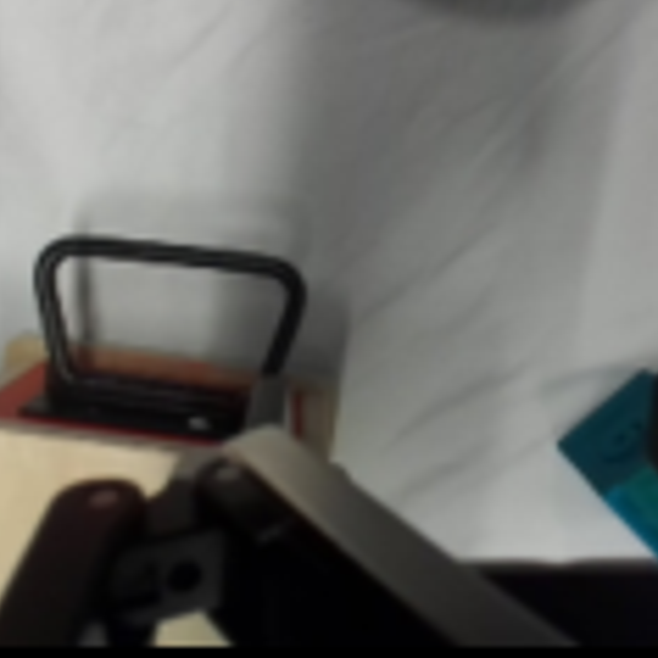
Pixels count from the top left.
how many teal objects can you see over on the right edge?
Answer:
there's just one teal object there.
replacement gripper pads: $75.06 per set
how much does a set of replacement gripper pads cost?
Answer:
a set costs $75.06.
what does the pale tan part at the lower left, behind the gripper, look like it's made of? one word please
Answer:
wood
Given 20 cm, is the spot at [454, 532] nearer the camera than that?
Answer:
No
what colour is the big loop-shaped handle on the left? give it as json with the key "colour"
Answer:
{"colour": "black"}
